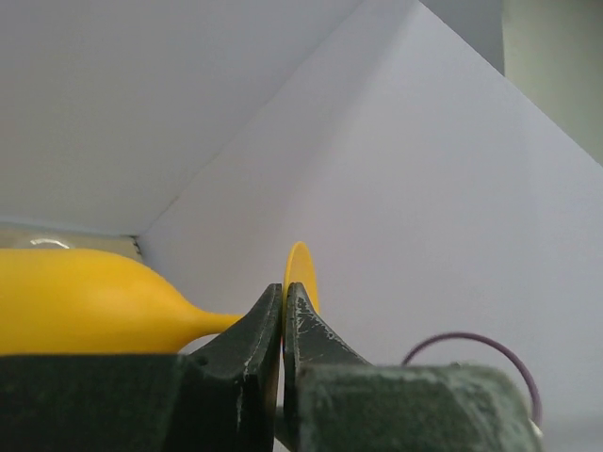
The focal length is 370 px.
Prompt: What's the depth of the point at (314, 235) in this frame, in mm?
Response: 829

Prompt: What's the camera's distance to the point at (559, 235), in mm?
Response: 638

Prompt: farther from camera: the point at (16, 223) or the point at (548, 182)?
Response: point at (16, 223)

